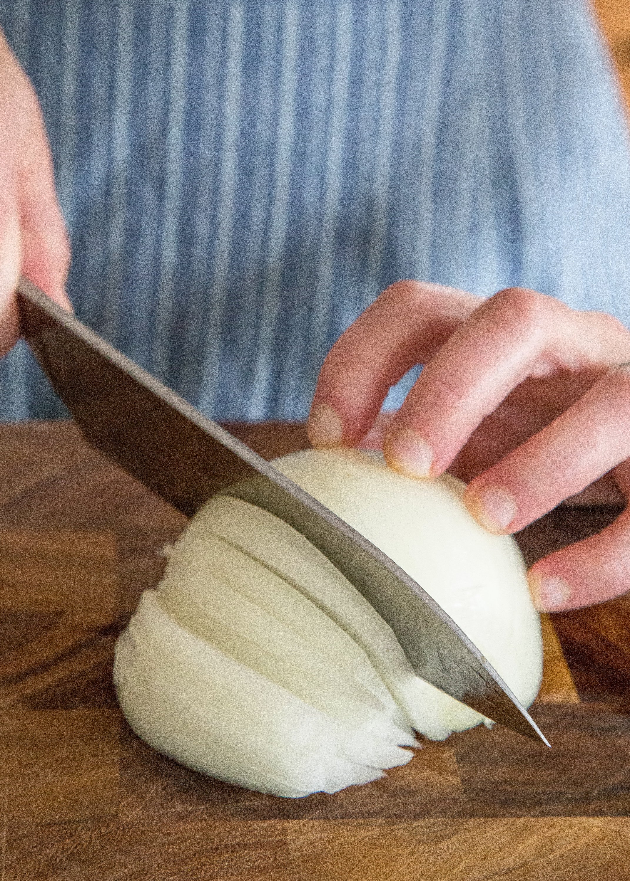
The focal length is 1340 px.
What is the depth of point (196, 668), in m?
0.30
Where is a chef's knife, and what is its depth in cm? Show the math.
Pixel: (242, 473)
Endpoints: (18, 297), (547, 742)
Size in the image = sqrt((547 - 18)^2 + (742 - 297)^2) = 691 px
Real size: about 16.2 cm
Depth = focal length * real size / size in the image = 1340 * 16.2 / 691 = 31.4 cm
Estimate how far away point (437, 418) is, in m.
0.32
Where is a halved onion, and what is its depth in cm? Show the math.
Pixel: (312, 633)
Endpoints: (122, 707), (517, 556)
Size in the image = sqrt((517 - 122)^2 + (707 - 556)^2) = 423 px
Real size: about 9.7 cm
Depth = focal length * real size / size in the image = 1340 * 9.7 / 423 = 30.7 cm
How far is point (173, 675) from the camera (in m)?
0.30
